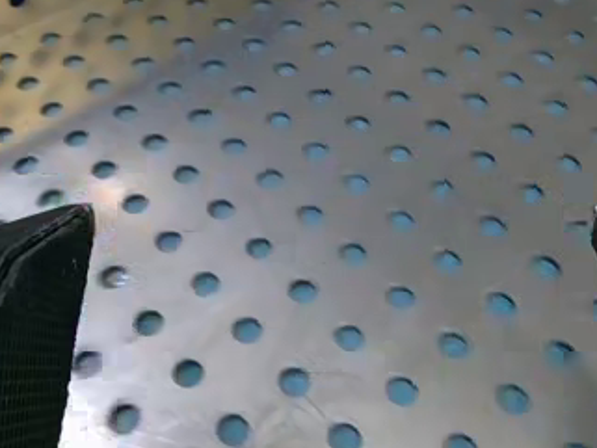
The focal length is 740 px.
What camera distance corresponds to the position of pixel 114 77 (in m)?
0.20

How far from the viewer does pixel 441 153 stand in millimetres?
187

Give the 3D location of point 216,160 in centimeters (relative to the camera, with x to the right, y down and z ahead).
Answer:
(-2.1, -1.6, 18.4)

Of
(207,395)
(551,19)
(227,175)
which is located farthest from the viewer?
(551,19)

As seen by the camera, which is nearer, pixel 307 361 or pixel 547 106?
pixel 307 361

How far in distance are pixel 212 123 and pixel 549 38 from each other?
0.10 meters

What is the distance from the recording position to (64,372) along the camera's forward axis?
0.09 meters

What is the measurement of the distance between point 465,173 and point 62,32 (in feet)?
0.42

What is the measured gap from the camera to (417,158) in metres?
0.19

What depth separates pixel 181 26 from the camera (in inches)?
8.56

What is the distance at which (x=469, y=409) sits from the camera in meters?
0.15

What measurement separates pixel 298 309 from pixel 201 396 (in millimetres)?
27

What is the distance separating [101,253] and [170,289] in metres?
0.02

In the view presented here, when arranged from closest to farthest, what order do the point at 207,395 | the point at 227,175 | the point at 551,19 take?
the point at 207,395 → the point at 227,175 → the point at 551,19

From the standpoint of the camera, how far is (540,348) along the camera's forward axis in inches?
6.08

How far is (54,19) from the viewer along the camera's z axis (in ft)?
0.72

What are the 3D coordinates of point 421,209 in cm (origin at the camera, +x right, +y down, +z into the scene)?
(2.9, -0.3, 17.6)

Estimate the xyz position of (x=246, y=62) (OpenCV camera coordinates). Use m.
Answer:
(-0.015, -0.047, 0.208)

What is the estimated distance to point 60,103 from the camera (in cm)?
19.7

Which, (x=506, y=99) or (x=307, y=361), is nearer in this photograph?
(x=307, y=361)

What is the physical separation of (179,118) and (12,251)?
0.399ft

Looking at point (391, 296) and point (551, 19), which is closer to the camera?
point (391, 296)

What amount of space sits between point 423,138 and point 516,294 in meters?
0.05
